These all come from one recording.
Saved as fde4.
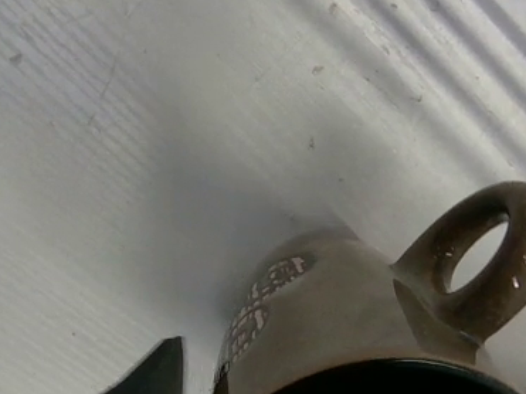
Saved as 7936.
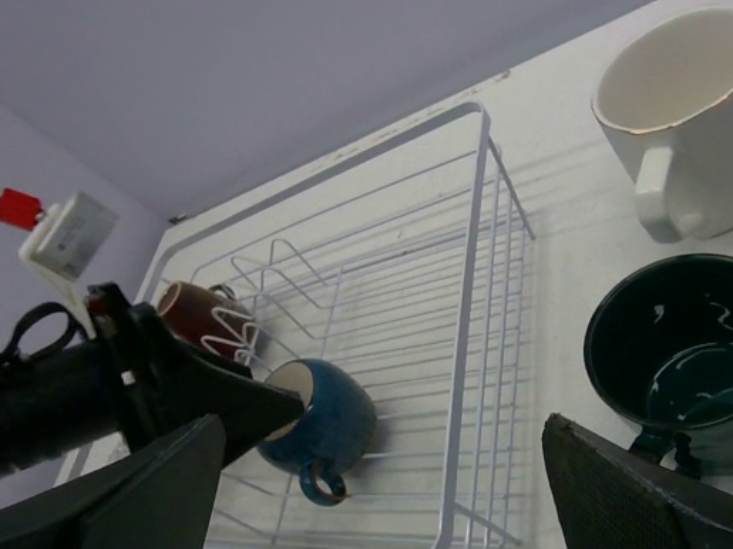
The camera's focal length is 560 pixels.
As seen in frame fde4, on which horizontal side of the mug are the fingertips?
left
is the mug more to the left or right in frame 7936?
right
